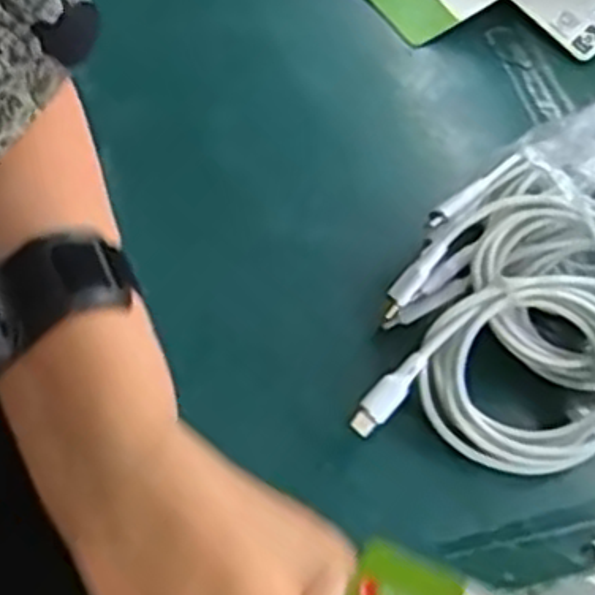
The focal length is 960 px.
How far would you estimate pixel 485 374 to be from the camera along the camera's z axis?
1.528 feet

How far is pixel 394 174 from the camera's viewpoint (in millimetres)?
507

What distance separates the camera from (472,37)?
56.8cm

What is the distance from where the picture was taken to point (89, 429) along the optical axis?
12.84 inches

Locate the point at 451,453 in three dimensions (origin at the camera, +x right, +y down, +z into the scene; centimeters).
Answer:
(6.3, 6.4, 44.4)

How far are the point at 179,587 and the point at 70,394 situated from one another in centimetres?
7.1

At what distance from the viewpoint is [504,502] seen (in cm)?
44.1

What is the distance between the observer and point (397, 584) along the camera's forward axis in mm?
330

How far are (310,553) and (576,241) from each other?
19.7cm

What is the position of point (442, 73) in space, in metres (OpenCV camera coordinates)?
(0.083, -0.130, 0.556)

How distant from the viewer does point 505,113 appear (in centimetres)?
54.5

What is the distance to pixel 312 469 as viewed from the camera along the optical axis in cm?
42.0

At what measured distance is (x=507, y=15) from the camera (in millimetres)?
571

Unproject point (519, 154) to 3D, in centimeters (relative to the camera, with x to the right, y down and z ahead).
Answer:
(10.4, -7.0, 47.1)
